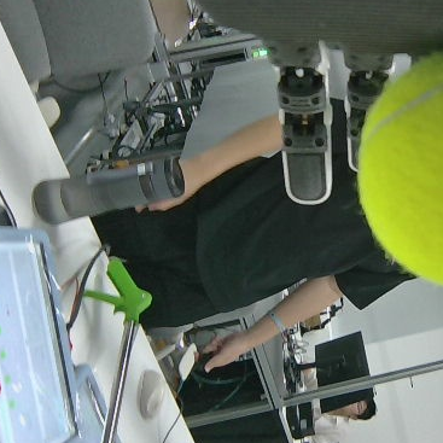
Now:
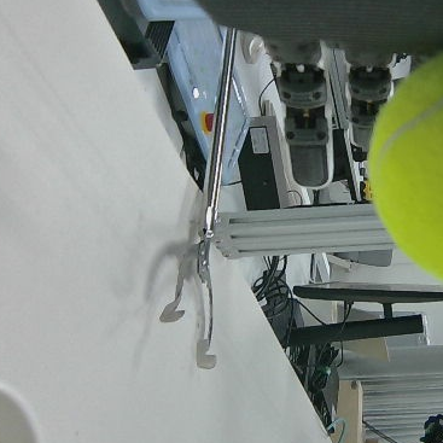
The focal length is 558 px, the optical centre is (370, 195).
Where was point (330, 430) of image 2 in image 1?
out of view
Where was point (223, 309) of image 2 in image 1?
out of view
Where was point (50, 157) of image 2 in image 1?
out of view
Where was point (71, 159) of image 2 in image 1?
out of view
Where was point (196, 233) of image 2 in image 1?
out of view
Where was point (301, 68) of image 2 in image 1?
on the gripper
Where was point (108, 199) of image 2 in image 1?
out of view
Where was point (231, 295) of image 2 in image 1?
out of view
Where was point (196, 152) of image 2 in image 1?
out of view
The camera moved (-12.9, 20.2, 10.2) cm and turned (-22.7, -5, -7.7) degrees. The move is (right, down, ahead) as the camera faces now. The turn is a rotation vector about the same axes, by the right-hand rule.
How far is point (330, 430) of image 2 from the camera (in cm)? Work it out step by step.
Match in image 1: out of view, so can't triangulate
Estimated depth ~ 155.8 cm
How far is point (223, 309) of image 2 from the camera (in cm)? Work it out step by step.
Match in image 1: out of view, so can't triangulate
Estimated depth ~ 73.1 cm
